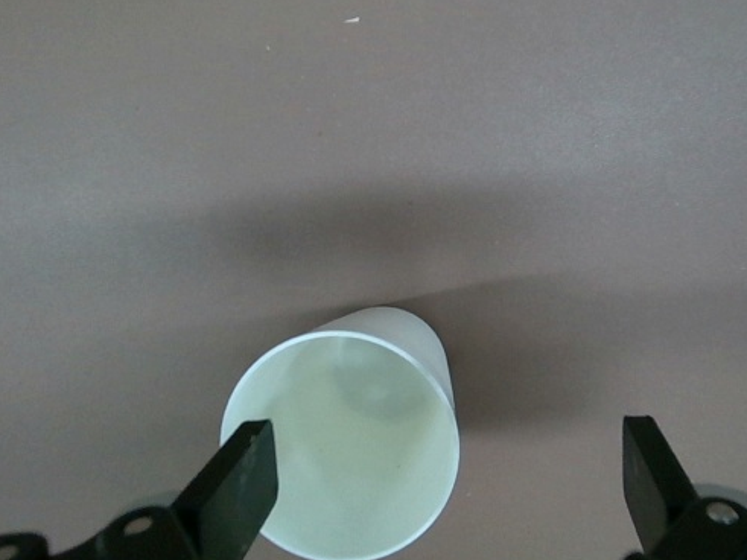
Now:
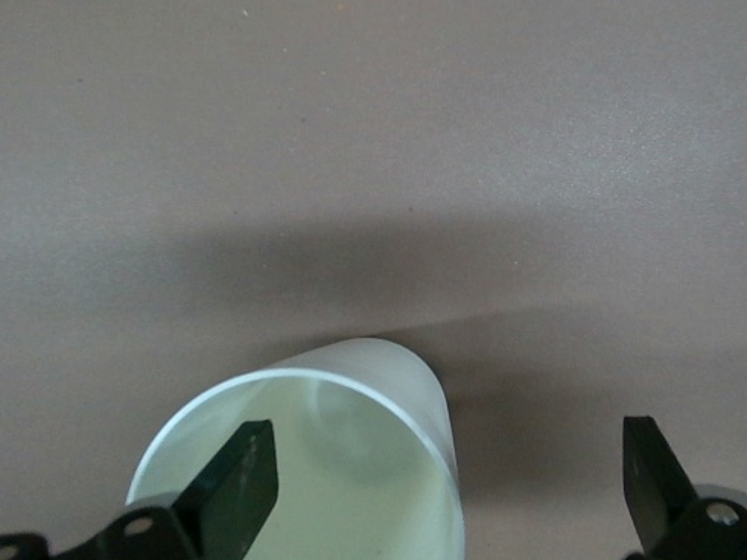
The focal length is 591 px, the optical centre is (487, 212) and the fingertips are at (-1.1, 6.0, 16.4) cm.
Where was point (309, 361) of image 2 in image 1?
[335, 325]
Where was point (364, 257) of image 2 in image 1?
[374, 241]
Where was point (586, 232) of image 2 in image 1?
[552, 215]
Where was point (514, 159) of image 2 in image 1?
[493, 158]
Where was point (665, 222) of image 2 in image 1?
[615, 206]
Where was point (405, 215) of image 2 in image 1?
[406, 207]
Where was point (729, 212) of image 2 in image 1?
[667, 195]
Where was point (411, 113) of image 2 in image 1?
[407, 124]
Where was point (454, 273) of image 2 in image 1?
[448, 252]
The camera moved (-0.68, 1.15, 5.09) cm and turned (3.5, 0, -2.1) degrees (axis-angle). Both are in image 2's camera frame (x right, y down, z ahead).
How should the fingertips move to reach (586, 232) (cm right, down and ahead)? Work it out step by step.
Match in image 1: (552, 215)
Lens distortion: small
Corrected for the turn = (552, 215) rotated by (-3.5, 0, 2.1) degrees = (551, 254)
Parallax in x = 551 - 586 = -35 px
Pixels from centre = 551 - 487 = 64 px
Depth = (focal length × move right - pixels from centre × move ahead) / parallax = (591 × (-0.68) - 64 × 5.09) / (-35) = (-401.88 - 325.76) / (-35) = -727.64 / (-35) = 20.8 cm
Right of the camera = (x - centre x) × depth / focal length = (586 - 487) × 20.8 / 591 = 3.5 cm
Down from the camera = (y - centre y) × depth / focal length = (232 - 212) × 20.8 / 591 = 0.7 cm
Offset = (right, down, depth) - fingertips = (3.5, 0.7, 20.8) - (-1.1, 6.0, 16.4) = (4.6, -5.3, 4.4) cm
Would closing now pinch that exact spot? no
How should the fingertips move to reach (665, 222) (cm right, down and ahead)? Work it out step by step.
Match in image 1: (615, 206)
Lens distortion: small
Corrected for the turn = (615, 206) rotated by (-3.5, 0, 2.1) degrees = (615, 247)
Parallax in x = 615 - 665 = -50 px
Pixels from centre = 615 - 487 = 128 px
Depth = (focal length × move right - pixels from centre × move ahead) / parallax = (591 × (-0.68) - 128 × 5.09) / (-50) = (-401.88 - 651.52) / (-50) = -1053.4 / (-50) = 21.1 cm
Right of the camera = (x - centre x) × depth / focal length = (665 - 487) × 21.1 / 591 = 6.4 cm
Down from the camera = (y - centre y) × depth / focal length = (222 - 212) × 21.1 / 591 = 0.4 cm
Offset = (right, down, depth) - fingertips = (6.4, 0.4, 21.1) - (-1.1, 6.0, 16.4) = (7.5, -5.6, 4.7) cm
Would closing now pinch that exact spot? no
